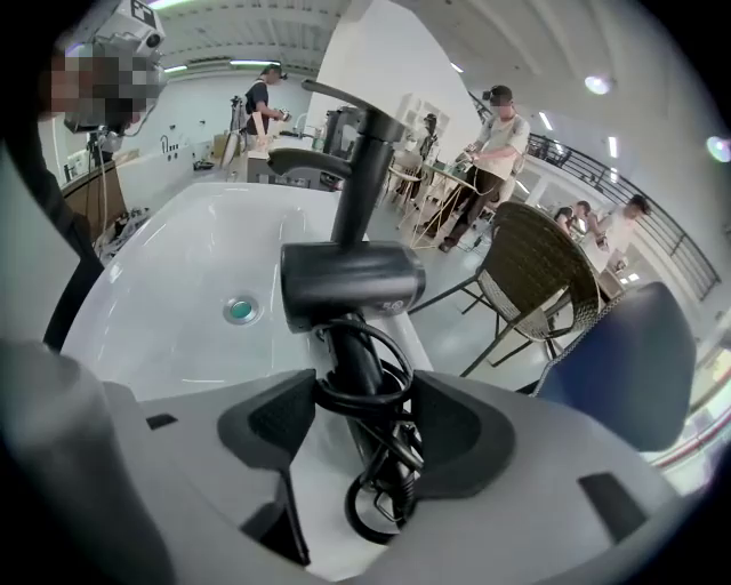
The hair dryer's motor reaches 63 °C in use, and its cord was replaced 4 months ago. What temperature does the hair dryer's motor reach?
63 °C
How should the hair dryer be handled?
Grip it firmly by the handle, keeping the cord from snagging and the dryer away from water.
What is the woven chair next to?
The woven chair is next to the white basin, on its right.
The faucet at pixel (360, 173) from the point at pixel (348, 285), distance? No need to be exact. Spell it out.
one hundred thirteen millimetres
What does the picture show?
A gripper is at a black hair dryer with a bundled cord over a white basin, in a bright room with people and chairs in the background.
